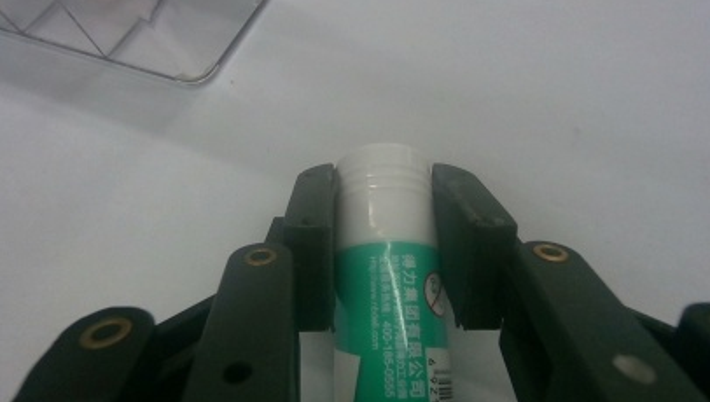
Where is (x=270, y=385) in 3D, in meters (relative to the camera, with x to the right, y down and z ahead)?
(-0.010, 0.022, 0.046)

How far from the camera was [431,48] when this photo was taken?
0.471 feet

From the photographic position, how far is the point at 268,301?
0.060 metres

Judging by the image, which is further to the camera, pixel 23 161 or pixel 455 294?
pixel 23 161

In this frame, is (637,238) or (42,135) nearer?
(637,238)

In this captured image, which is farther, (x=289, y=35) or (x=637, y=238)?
(x=289, y=35)

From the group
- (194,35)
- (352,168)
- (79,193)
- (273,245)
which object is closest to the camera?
(273,245)

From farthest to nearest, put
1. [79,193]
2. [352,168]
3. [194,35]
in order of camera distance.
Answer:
[194,35] > [79,193] > [352,168]

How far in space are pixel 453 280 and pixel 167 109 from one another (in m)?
0.115

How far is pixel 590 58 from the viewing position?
13.9 centimetres

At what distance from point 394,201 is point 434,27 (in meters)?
0.091

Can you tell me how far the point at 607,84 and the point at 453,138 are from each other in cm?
6.1

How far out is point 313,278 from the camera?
7.7 cm

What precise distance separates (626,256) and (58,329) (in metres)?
0.160

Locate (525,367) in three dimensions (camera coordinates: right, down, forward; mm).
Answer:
(30, 30, 67)

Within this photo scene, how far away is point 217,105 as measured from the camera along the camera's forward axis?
0.136 metres

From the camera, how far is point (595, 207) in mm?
114

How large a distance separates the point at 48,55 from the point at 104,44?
2.8 cm

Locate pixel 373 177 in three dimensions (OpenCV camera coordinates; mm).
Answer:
(5, -6, 96)

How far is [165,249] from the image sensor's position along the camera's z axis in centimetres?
11.3

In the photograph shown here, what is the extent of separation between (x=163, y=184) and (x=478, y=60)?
119mm

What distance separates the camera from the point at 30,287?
0.110 metres

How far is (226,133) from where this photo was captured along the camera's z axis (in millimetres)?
130
